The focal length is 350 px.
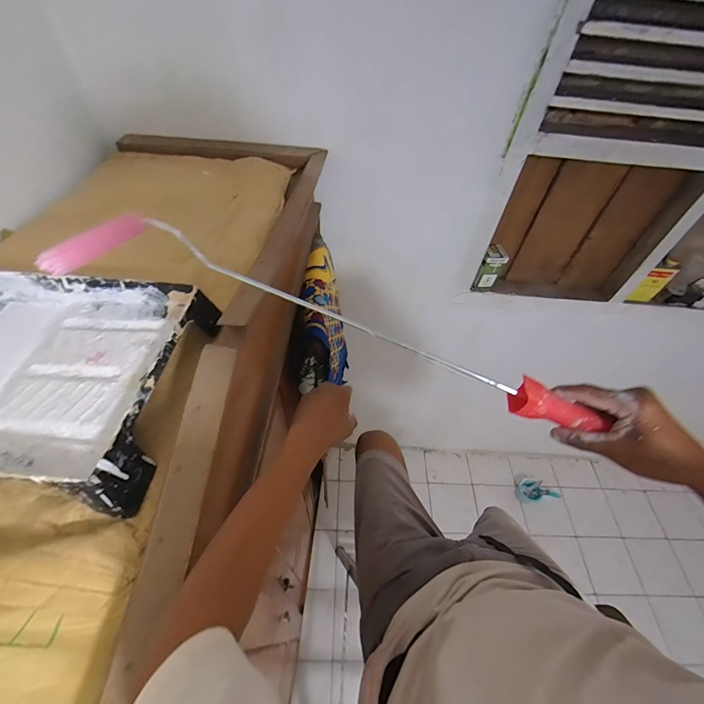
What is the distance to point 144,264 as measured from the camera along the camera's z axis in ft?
2.098

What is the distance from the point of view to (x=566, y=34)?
2.454 ft

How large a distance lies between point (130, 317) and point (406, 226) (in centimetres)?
109.1

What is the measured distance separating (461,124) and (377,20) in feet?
1.171

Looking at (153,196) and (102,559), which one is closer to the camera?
(102,559)

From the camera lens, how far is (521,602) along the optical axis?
1.203ft

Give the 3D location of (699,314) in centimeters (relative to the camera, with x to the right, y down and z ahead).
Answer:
(142.6, -15.4, 142.9)

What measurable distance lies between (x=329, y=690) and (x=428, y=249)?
216.9cm

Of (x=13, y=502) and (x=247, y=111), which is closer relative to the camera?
(x=13, y=502)

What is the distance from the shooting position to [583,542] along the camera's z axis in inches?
85.56

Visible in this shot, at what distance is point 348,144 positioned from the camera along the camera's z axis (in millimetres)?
1256

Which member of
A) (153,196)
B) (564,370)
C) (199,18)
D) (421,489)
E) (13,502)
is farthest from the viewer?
(421,489)

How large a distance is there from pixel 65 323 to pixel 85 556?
1.132 ft

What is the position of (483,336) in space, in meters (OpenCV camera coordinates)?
(0.594, -0.069, 1.568)

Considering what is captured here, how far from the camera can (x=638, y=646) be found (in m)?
0.298

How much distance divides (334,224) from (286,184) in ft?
2.030

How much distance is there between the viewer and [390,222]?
4.575 feet

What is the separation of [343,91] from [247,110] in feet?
1.033

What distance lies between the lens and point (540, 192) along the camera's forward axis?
1.099 meters

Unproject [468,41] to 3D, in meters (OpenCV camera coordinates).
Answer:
(0.288, -0.767, 0.861)

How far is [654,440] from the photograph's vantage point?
0.973ft

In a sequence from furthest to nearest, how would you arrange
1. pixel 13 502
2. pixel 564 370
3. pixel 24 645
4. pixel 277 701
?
1. pixel 564 370
2. pixel 13 502
3. pixel 24 645
4. pixel 277 701

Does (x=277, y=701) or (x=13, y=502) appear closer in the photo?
(x=277, y=701)
